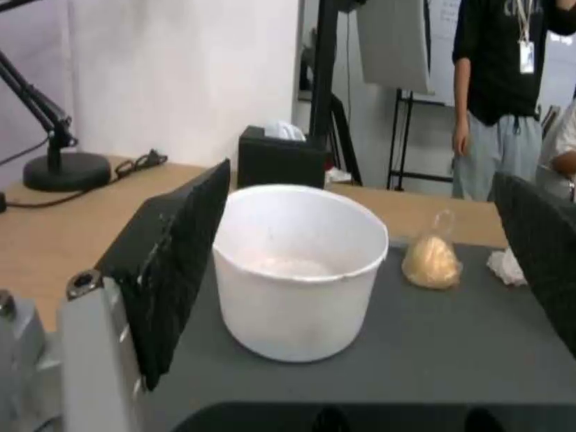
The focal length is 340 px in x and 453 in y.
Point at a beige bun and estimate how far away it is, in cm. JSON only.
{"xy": [433, 260], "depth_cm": 52.6}
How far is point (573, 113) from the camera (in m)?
2.008
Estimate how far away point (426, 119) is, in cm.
312.5
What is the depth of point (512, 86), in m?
1.809
